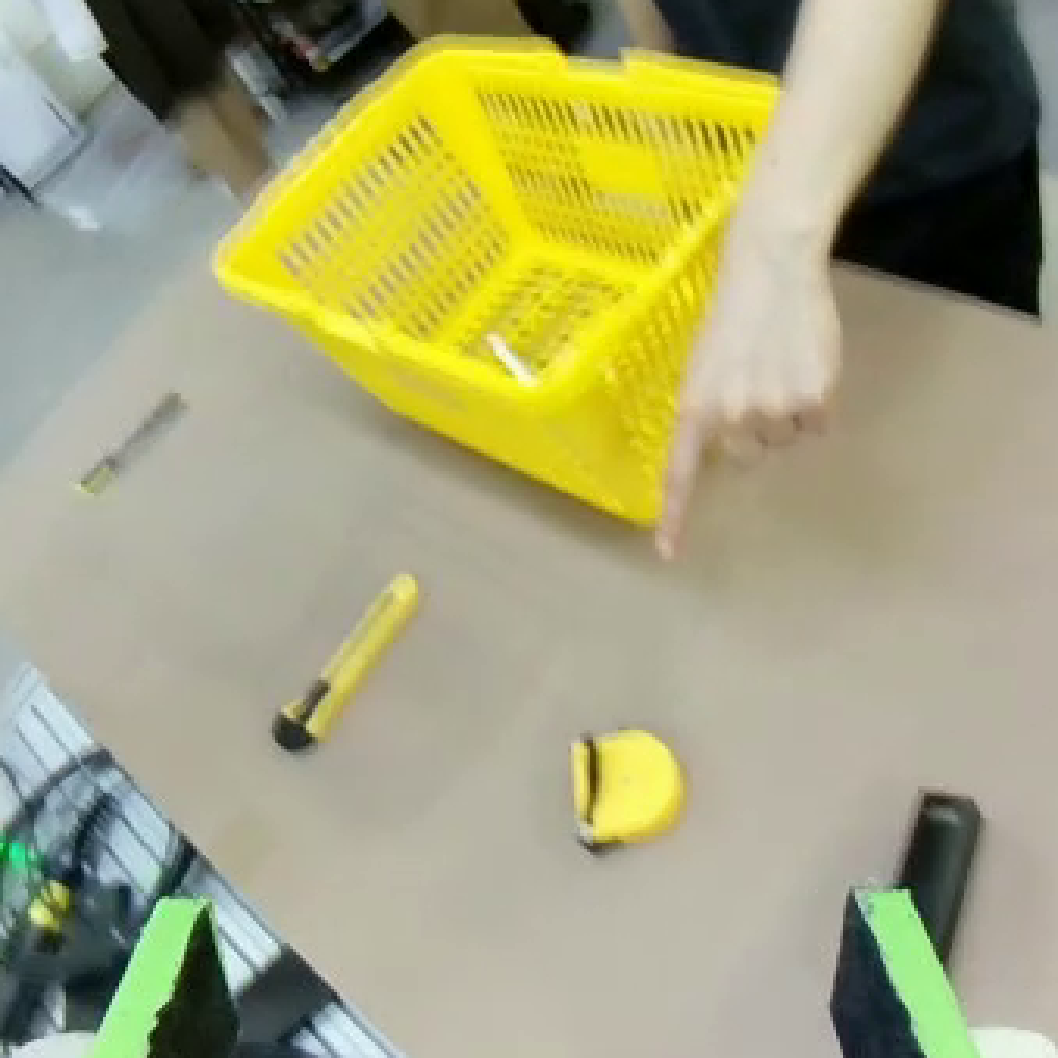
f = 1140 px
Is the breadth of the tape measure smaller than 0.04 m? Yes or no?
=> No
